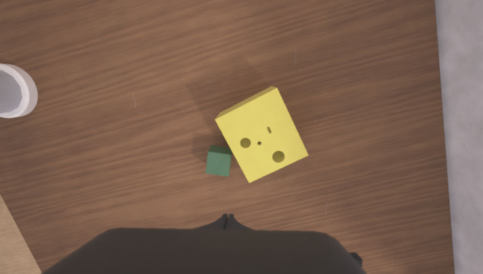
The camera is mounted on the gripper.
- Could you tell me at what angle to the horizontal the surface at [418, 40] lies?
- 0 deg.
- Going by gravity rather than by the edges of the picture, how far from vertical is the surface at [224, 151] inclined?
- 2 deg.
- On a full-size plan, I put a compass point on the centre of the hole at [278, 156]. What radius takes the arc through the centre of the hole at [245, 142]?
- 2 inches.
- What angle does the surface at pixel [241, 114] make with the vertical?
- 90 deg.
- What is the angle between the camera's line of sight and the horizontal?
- 76 deg.
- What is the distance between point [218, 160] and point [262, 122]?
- 4 inches.
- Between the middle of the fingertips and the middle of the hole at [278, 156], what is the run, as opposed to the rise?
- 3 inches.
